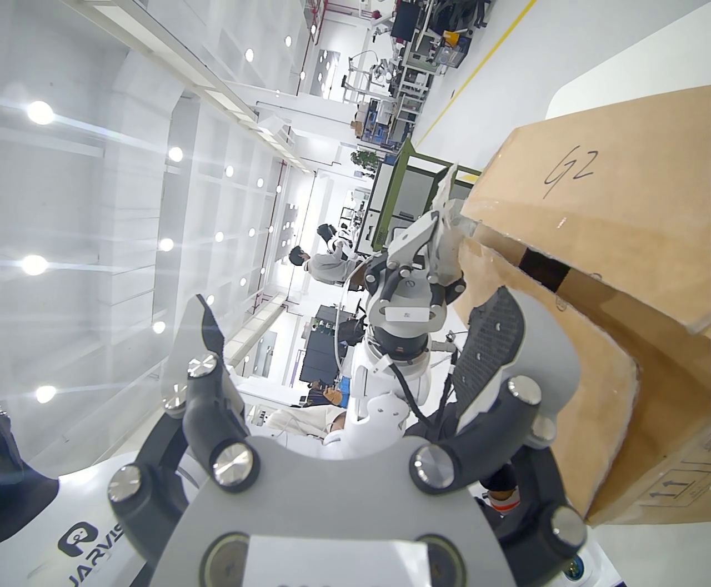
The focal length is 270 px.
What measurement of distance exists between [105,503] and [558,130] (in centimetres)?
61.2

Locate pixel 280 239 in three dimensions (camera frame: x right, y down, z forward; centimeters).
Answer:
(-146.9, -112.9, 649.9)

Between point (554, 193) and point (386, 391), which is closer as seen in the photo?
point (554, 193)

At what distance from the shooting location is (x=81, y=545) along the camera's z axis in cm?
22.6

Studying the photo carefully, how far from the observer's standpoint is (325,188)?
6294mm

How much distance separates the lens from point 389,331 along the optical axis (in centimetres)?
25.6

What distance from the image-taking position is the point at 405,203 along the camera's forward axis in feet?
5.92

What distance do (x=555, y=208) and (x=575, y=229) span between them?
0.03 metres

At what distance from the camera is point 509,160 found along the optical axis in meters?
0.30

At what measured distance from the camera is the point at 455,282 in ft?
0.79

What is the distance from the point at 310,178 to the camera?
20.697 ft

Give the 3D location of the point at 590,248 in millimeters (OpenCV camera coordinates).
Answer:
(160, -24, 157)

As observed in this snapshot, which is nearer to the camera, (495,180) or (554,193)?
(554,193)

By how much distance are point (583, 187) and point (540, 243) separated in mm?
49

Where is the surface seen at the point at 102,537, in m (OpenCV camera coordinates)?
(-0.235, 0.251, 0.239)

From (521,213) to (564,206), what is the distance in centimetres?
4.7

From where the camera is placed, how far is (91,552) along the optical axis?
22.4 centimetres

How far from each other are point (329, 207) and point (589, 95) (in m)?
6.19

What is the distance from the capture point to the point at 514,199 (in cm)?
25.6

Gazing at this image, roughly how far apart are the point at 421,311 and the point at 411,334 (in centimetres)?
2.7
